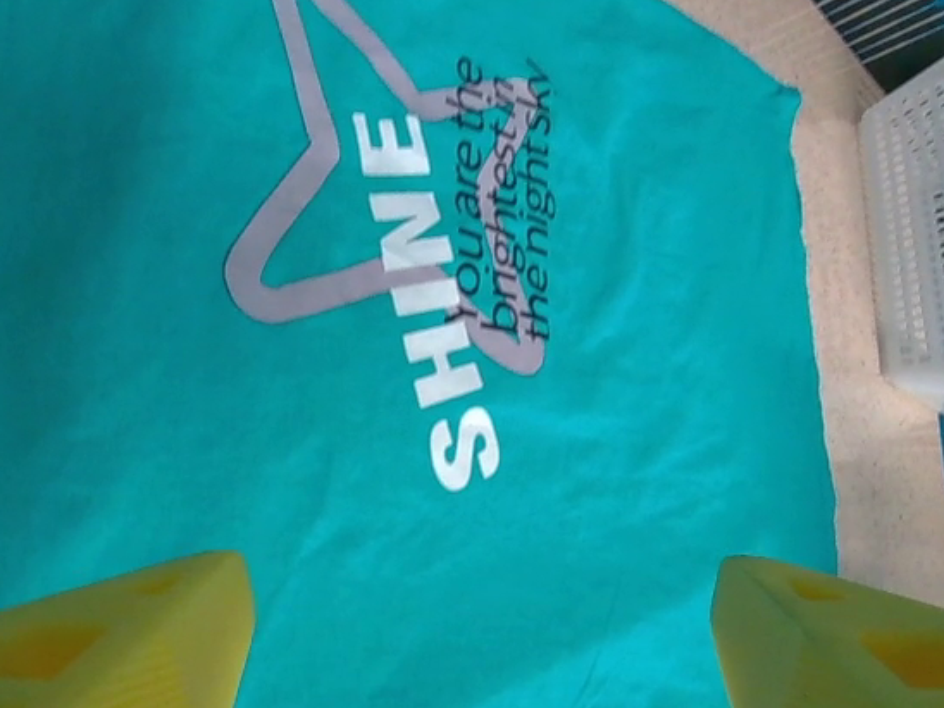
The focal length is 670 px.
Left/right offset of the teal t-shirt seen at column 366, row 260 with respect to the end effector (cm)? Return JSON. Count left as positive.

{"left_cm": 4.1}

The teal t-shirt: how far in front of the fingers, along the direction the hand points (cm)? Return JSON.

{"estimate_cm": 15.6}

